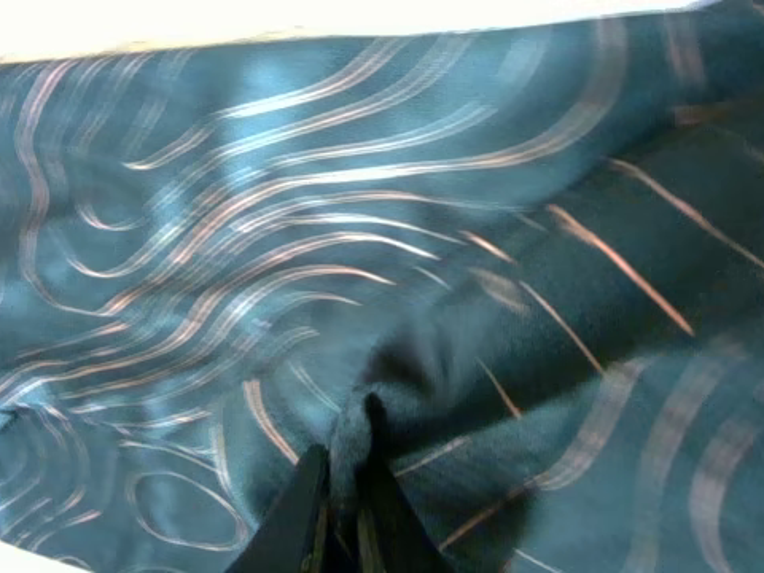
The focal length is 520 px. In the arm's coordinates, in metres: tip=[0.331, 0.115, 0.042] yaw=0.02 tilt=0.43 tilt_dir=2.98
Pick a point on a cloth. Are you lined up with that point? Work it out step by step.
Cloth: pixel (460, 255)
Spot straight below the gripper: (394, 393)
Offset right in the picture: about 0.009 m
Offset up in the picture: about 0.030 m
Picture right, in the arm's axes = (cos(yaw), sin(yaw)) = (cos(0.02), sin(0.02)) = (1.000, 0.020)
Picture up, in the arm's axes = (-sin(yaw), cos(yaw)) = (-0.020, 1.000)
Move = offset right * picture right + offset up * picture up = 0.009 * (1.000, 0.020) + 0.030 * (-0.020, 1.000) = (0.008, 0.030) m
Goal = tip + move = (0.331, 0.115) + (0.008, 0.030) = (0.339, 0.145) m
Length of the move = sqrt(0.008^2 + 0.030^2) = 0.031 m
Lined up (within 0.02 m)? 0.031 >= 0.02, so no
